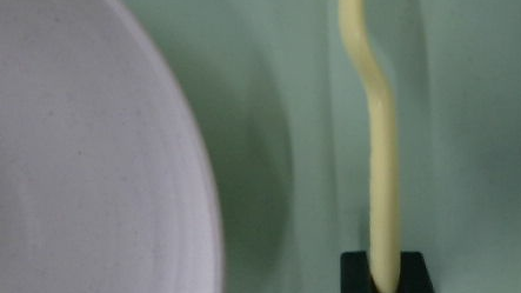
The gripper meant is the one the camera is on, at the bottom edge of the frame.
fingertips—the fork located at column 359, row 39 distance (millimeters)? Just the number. 73
